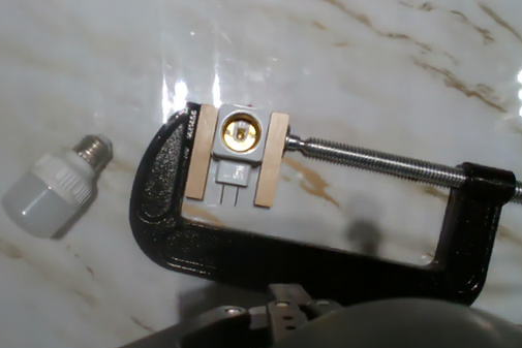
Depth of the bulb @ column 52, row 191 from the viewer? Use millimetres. That's 339 millimetres.
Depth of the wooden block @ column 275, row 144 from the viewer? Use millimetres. That's 369 millimetres.
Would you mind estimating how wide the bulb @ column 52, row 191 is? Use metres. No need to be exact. The bulb @ column 52, row 191: about 0.05 metres.
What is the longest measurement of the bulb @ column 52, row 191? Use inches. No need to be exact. It's about 4 inches long.
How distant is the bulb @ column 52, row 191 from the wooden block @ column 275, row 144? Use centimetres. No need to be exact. It comes to 17 centimetres.
